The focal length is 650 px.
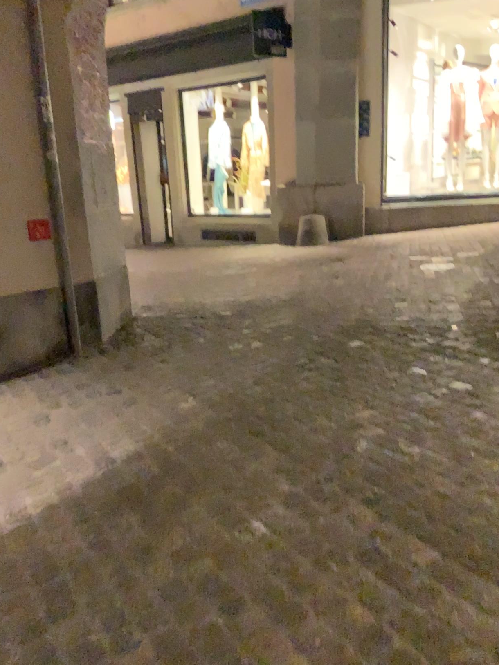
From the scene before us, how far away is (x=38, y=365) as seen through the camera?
416 centimetres

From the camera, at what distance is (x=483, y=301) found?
13.6 ft

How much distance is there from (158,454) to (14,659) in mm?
1135

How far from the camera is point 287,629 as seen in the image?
1.76 m

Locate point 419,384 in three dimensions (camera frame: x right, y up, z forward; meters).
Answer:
(0.82, -0.25, 3.18)

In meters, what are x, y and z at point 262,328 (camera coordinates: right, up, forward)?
(0.09, 0.02, 4.28)

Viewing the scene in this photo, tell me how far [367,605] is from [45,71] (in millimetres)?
3508

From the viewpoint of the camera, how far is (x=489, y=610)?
68.7 inches

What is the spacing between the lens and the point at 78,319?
4.34m

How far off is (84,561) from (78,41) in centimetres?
332

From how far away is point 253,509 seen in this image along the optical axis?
91.1 inches

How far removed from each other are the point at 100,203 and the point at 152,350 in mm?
1132

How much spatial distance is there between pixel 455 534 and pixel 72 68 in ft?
11.5

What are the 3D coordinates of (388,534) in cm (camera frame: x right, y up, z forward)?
(44, -64, 208)

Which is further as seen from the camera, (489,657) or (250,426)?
(250,426)

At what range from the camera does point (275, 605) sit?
6.09ft

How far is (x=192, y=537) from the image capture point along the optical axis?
2192 millimetres

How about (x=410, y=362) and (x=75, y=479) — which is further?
(x=410, y=362)

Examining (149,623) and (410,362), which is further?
(410,362)

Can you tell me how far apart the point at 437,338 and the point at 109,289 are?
2.29 meters

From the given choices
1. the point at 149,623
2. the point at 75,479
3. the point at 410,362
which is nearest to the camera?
the point at 149,623

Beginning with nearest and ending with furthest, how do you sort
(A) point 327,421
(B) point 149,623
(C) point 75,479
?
(B) point 149,623 → (C) point 75,479 → (A) point 327,421

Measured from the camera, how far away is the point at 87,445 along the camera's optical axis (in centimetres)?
303
